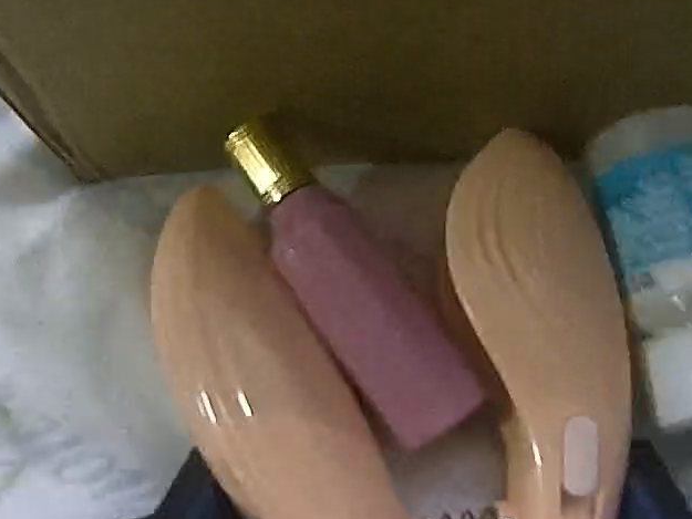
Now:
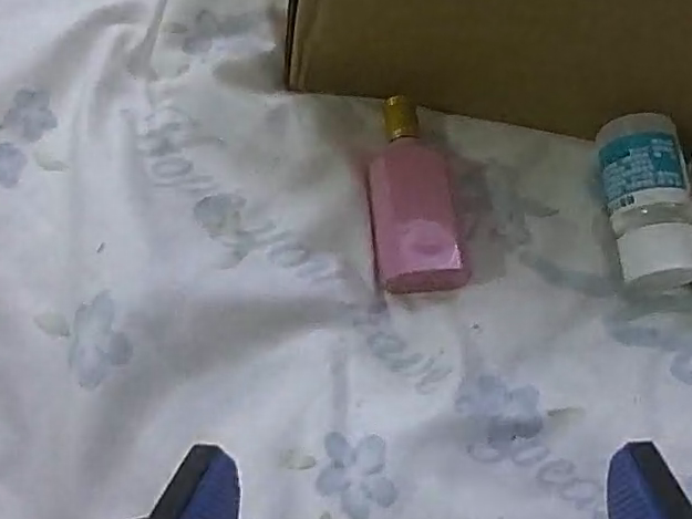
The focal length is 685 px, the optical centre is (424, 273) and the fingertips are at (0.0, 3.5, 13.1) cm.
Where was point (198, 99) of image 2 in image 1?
out of view
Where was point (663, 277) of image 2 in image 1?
out of view
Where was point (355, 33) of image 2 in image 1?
[115, 82]
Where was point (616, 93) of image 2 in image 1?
[611, 73]
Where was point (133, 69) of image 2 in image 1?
out of view
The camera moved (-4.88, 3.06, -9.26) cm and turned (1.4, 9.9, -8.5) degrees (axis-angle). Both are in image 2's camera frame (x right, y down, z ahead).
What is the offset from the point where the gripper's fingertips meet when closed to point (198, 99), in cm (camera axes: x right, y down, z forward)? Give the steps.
Match in image 1: out of view, so can't triangulate
Depth ≈ 19.4 cm
Right of the camera ≈ -6.8 cm
Down from the camera ≈ -5.3 cm
From the fingertips = (right, down, depth) − fingertips = (-6.8, -5.3, 19.4) − (0.0, 3.5, 13.1) = (-6.8, -8.8, 6.3) cm
If I closed now, would that point be between the fingertips? no
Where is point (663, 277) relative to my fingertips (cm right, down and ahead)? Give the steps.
Match in image 1: out of view, so can't triangulate
Depth ≈ 20.5 cm
Right of the camera ≈ 7.5 cm
Down from the camera ≈ 0.1 cm
From the fingertips = (right, down, depth) − fingertips = (7.5, 0.1, 20.5) − (0.0, 3.5, 13.1) = (7.5, -3.4, 7.4) cm
If I closed now, would that point be between the fingertips? no
